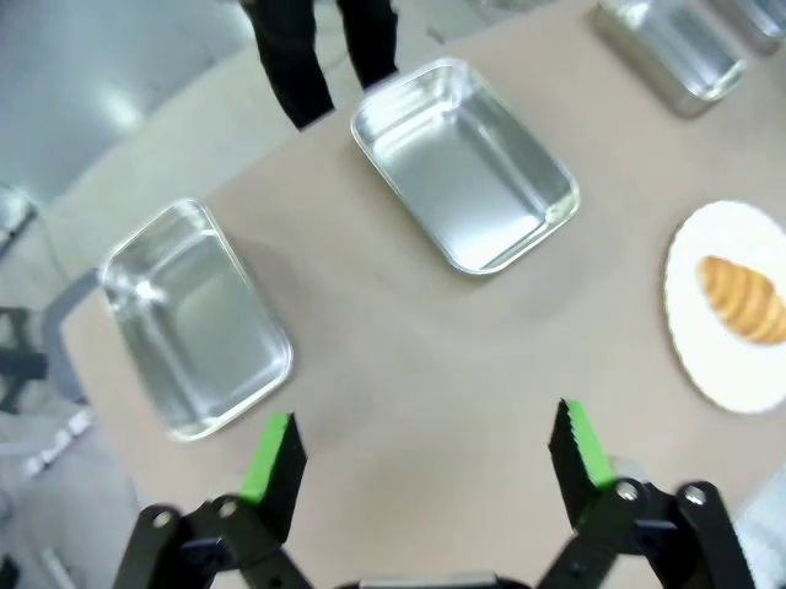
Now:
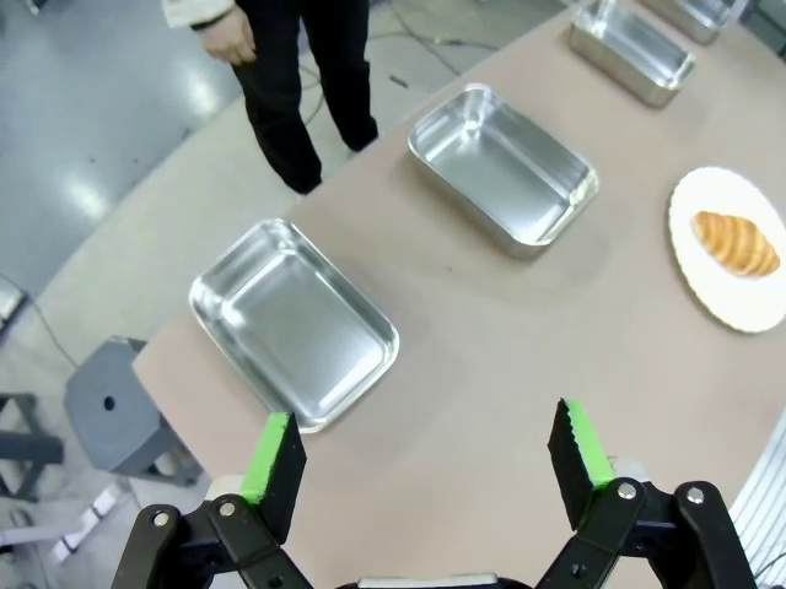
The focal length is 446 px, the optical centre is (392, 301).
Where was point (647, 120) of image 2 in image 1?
[672, 131]
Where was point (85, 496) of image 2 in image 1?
[61, 415]
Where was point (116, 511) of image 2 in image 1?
[90, 432]
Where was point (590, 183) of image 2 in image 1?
[571, 201]
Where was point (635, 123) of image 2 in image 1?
[656, 131]
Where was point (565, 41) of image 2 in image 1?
[590, 21]
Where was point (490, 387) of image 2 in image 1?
[398, 423]
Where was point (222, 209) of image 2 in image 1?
[232, 145]
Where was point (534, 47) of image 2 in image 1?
[552, 21]
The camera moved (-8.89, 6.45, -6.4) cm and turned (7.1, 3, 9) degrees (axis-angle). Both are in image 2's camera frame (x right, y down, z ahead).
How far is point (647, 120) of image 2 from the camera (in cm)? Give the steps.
In image 1: (672, 131)
Lens distortion: too large to triangulate
Depth by eye ≈ 50.9 cm
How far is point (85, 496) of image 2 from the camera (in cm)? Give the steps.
In image 1: (61, 415)
Lens distortion: too large to triangulate
Depth by eye ≈ 119.2 cm
